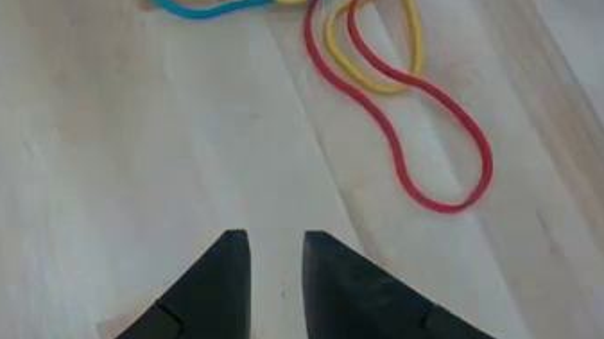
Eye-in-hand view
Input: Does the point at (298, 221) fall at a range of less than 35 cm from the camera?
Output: yep
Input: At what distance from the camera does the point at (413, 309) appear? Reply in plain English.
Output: The point at (413, 309) has a depth from the camera of 7.6 cm.
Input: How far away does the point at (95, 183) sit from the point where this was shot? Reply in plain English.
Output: The distance from the camera to the point at (95, 183) is 16.9 cm.
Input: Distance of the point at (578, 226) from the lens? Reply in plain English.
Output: Seen from the camera, the point at (578, 226) lies at a depth of 23.2 cm.
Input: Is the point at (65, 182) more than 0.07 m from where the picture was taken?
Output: yep
